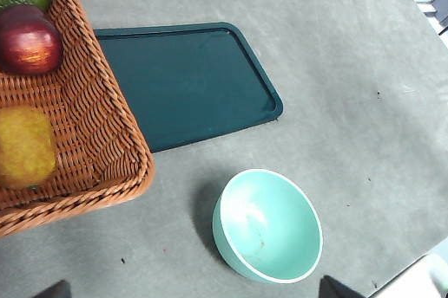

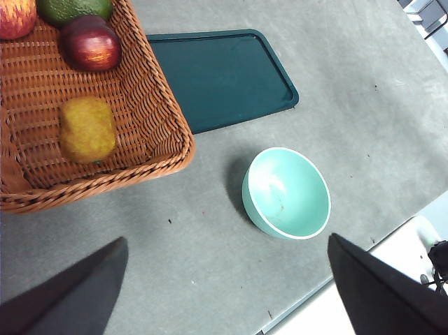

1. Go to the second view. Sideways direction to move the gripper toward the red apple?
left
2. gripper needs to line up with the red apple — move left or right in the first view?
left
